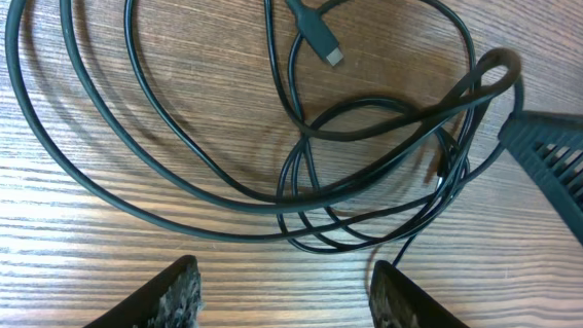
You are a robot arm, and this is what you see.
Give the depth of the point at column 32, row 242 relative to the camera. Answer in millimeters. 173
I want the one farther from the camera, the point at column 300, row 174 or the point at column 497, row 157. point at column 497, row 157
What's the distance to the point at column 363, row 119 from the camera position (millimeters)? 202
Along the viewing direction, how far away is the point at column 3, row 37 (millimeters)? 135
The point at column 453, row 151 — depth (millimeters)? 229
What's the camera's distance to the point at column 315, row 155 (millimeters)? 203
